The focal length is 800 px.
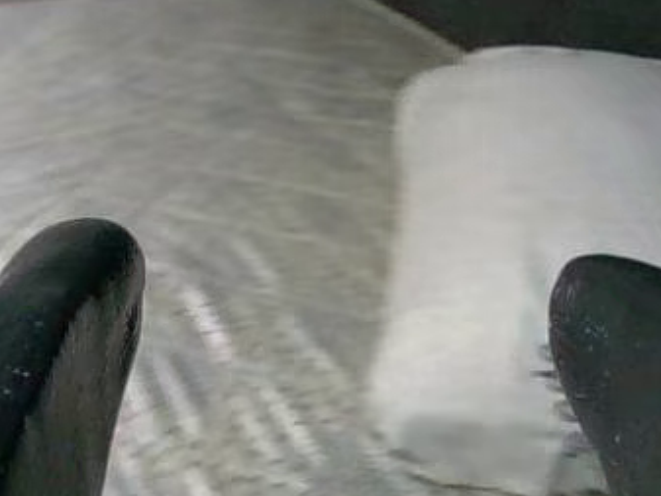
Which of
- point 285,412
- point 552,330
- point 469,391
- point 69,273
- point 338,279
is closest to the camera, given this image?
point 69,273

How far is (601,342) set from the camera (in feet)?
0.31

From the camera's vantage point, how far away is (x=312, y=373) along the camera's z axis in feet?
2.10

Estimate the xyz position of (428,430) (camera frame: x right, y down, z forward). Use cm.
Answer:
(6.2, 11.8, 52.0)

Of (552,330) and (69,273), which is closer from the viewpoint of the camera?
(69,273)

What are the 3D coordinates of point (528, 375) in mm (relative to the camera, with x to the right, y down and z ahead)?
(121, 78, 498)

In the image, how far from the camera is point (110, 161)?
0.90 m

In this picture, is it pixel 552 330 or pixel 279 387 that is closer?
pixel 552 330

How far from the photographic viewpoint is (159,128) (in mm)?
968

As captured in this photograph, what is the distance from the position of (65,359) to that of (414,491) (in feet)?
1.67

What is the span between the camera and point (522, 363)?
0.50 metres

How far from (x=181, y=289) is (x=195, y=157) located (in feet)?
0.79

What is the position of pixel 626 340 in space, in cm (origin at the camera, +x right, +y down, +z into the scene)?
(3.2, 1.0, 8.8)

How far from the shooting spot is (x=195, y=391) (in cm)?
61.8

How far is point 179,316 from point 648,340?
0.63m

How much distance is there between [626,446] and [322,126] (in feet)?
3.03

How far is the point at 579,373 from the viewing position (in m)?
0.10

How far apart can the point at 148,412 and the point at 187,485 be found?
0.247ft

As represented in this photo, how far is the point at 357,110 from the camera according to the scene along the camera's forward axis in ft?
3.40

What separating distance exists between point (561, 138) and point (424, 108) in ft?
0.72

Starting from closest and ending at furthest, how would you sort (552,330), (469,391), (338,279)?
(552,330), (469,391), (338,279)

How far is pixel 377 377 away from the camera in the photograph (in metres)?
0.55
